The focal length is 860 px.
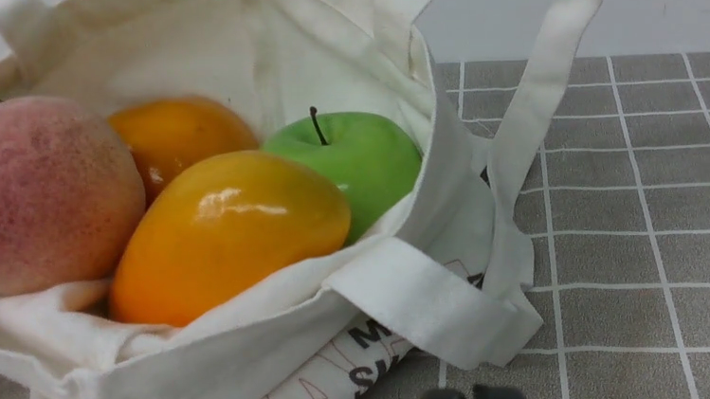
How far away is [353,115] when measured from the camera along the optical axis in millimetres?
364

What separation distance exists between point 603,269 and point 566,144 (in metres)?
0.11

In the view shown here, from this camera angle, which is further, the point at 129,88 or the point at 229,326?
the point at 129,88

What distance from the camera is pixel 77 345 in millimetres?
275

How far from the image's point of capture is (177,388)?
268mm

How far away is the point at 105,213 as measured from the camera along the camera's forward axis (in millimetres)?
298

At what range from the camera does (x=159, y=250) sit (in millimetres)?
291

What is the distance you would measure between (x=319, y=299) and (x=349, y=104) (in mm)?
137

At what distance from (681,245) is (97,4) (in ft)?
0.89

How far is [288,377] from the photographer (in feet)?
0.97

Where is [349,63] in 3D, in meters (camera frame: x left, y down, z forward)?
(0.002, -0.060, 0.382)

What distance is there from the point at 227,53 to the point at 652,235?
0.691ft

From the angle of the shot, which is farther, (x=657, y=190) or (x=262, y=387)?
(x=657, y=190)

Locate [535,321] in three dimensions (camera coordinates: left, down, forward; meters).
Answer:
(-0.071, 0.048, 0.333)

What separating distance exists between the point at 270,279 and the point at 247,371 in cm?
3.1

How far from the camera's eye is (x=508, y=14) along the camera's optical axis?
552 mm

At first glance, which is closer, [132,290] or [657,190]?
[132,290]

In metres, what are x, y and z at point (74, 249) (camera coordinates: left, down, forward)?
(0.093, 0.017, 0.295)

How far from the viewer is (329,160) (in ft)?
1.10

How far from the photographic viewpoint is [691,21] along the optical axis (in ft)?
1.75

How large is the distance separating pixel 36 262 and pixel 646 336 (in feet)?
0.74
